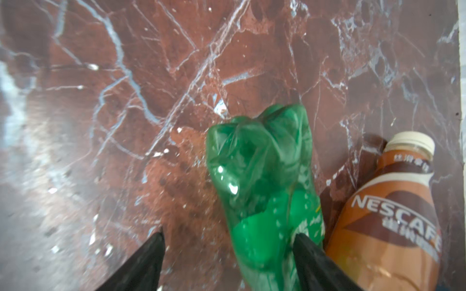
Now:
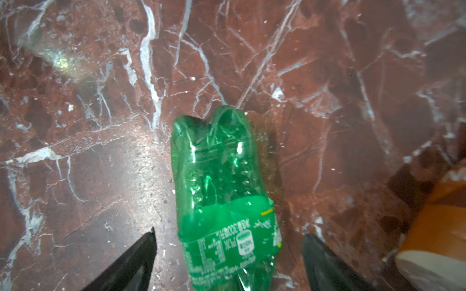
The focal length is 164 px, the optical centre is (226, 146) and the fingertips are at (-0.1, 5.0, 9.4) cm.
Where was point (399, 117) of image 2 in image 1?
[326, 143]
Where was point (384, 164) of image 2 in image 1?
[313, 187]
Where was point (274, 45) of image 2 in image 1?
[220, 44]
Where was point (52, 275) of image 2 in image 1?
out of view
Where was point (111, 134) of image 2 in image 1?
out of view
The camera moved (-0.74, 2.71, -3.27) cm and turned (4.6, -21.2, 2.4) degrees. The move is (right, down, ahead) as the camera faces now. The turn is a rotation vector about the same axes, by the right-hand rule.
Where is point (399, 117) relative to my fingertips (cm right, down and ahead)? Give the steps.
Match in image 1: (326, 143)
Lens distortion: small
Without the rotation = (326, 143) rotated by (-4.6, 21.2, -2.4) degrees = (440, 150)
Parallax in x = 440 - 399 = 41 px
Pixels from centre = 440 - 226 = 214 px
Depth = (focal length · move right - pixels from centre · move ahead) / parallax = (164 · (-0.74) - 214 · (-3.27)) / 41 = (-121.36 - (-699.78)) / 41 = 578.42 / 41 = 14.1 cm
Right of the camera = (x - centre x) · depth / focal length = (399 - 226) · 14.1 / 164 = 14.9 cm
Down from the camera = (y - centre y) · depth / focal length = (117 - 146) · 14.1 / 164 = -2.5 cm
Offset = (right, down, depth) - fingertips = (14.9, -2.5, 14.1) - (-0.1, 5.0, 9.4) = (15.0, -7.5, 4.7) cm
Between the fingers? no
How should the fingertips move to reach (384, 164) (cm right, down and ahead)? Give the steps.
Match in image 1: (313, 187)
Lens distortion: small
Without the rotation = (313, 187) rotated by (-4.6, 21.2, -2.4) degrees = (424, 212)
Parallax in y = 212 - 164 = 48 px
Pixels from centre = 212 - 146 = 66 px
Depth = (focal length · move down - pixels from centre · move ahead) / parallax = (164 · 2.71 - 66 · (-3.27)) / 48 = (444.44 - (-215.82)) / 48 = 660.26 / 48 = 13.8 cm
Right of the camera = (x - centre x) · depth / focal length = (384 - 226) · 13.8 / 164 = 13.3 cm
Down from the camera = (y - centre y) · depth / focal length = (164 - 146) · 13.8 / 164 = 1.5 cm
Offset = (right, down, depth) - fingertips = (13.3, 1.5, 13.8) - (-0.1, 5.0, 9.4) = (13.4, -3.5, 4.4) cm
Between the fingers? no
